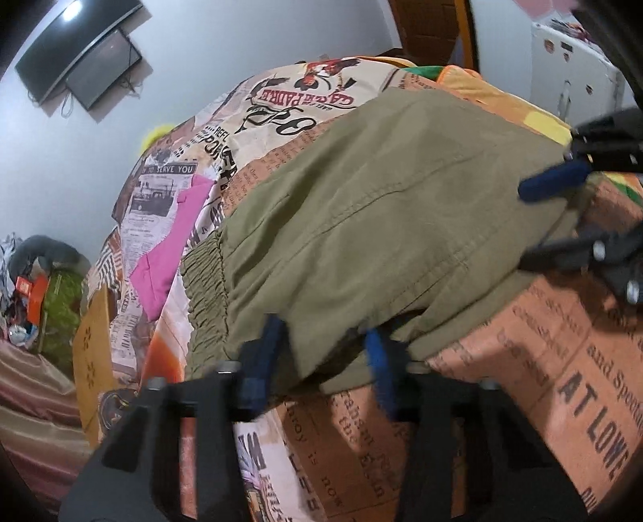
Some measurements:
Operator: Quick check: how far is the surface at (367,179) from the surface at (212,194) in millimetres? Roughly is fine. Answer in JSON.
Robot: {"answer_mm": 252}
Operator: Estimate the camera's range to the surface at (367,179). Report lengths in millimetres. Roughly is fine. Answer in JSON.
Robot: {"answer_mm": 159}
Operator: Depth comparison between the surface at (199,168) and the surface at (517,269): which is farther? Answer in JSON.
Robot: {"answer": "surface at (199,168)"}
